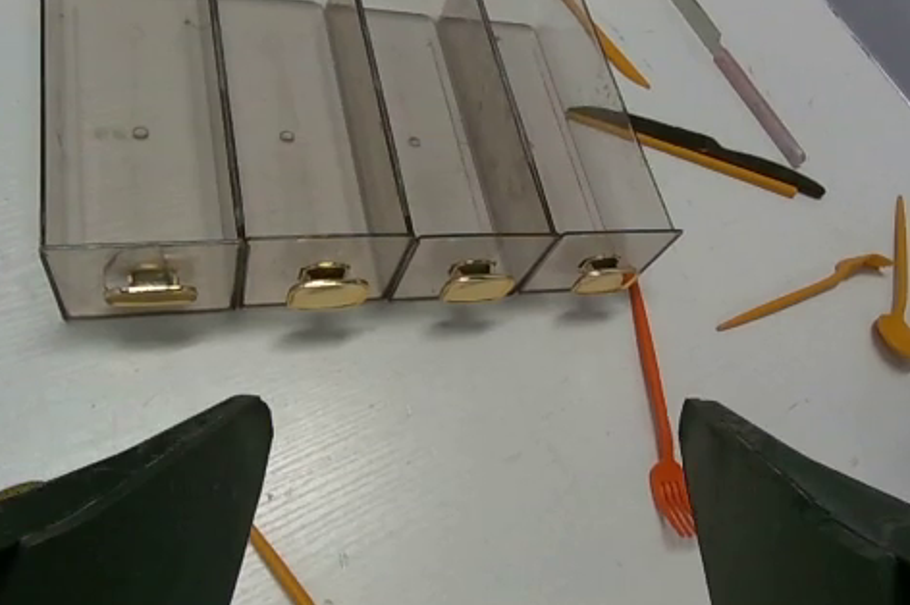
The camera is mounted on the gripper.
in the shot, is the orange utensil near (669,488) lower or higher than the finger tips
lower

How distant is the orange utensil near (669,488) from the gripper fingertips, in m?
0.300

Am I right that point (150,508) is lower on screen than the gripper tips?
yes

